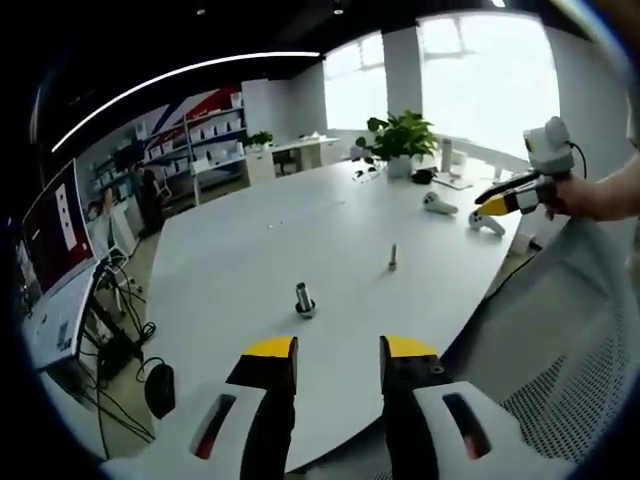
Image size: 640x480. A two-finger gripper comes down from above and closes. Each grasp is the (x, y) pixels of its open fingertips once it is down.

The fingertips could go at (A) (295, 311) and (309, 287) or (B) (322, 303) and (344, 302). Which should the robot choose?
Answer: A

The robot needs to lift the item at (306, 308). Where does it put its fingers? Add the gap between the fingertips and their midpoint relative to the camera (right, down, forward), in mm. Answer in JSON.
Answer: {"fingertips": [[293, 299], [314, 300]], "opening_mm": 36, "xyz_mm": [-52, 94, 341]}

